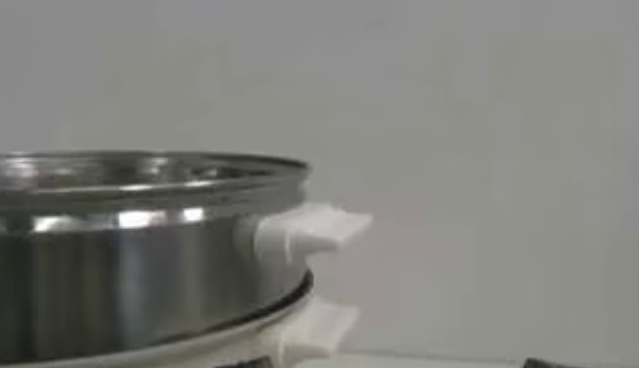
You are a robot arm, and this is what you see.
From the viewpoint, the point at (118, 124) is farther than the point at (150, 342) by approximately 0.454 m.
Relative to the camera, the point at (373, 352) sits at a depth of 0.720 m.
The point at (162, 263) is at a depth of 0.298 m.
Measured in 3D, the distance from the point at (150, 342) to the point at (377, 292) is 0.426 m.
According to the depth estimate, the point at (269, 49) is 0.704 m from the camera.
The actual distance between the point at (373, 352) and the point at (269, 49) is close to 0.344 m.
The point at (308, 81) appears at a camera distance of 0.697 m.
